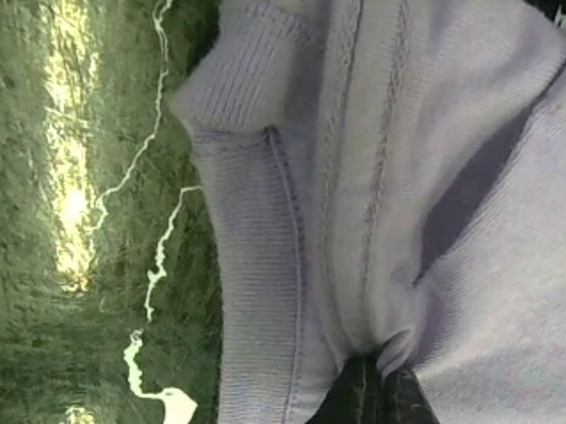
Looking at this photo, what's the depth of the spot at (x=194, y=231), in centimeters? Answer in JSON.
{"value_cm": 13.2}
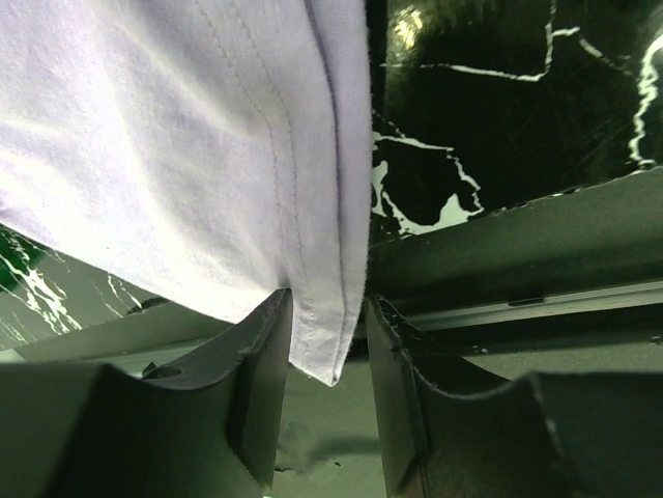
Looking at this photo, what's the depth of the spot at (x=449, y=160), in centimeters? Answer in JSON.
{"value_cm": 9.5}
